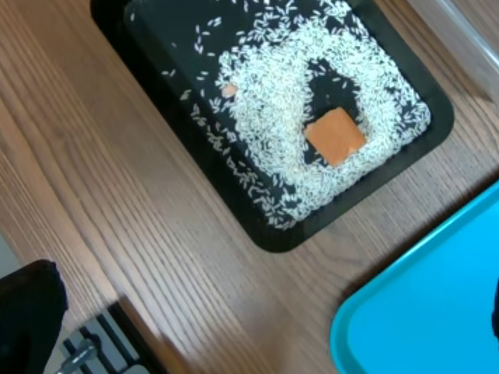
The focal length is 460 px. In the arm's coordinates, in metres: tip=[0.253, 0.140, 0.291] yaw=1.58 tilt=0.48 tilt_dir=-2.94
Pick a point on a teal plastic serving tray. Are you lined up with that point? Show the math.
Teal plastic serving tray: at (411, 327)
Spot straight below the gripper: (314, 171)
Error right in the picture: about 0.082 m
Error up in the picture: about -0.130 m
Picture right, in the arm's axes = (cos(yaw), sin(yaw)) = (cos(1.58), sin(1.58)) = (-0.009, 1.000)
Picture up, in the arm's axes = (-sin(yaw), cos(yaw)) = (-1.000, -0.009)
Move = error right * picture right + error up * picture up = 0.082 * (-0.009, 1.000) + (-0.130) * (-1.000, -0.009) = (0.129, 0.083) m
New position = tip + move = (0.253, 0.140) + (0.129, 0.083) = (0.382, 0.223) m
Length of the move = sqrt(0.129^2 + 0.083^2) = 0.153 m
Lined up (within 0.02 m)? 0.153 >= 0.02, so no
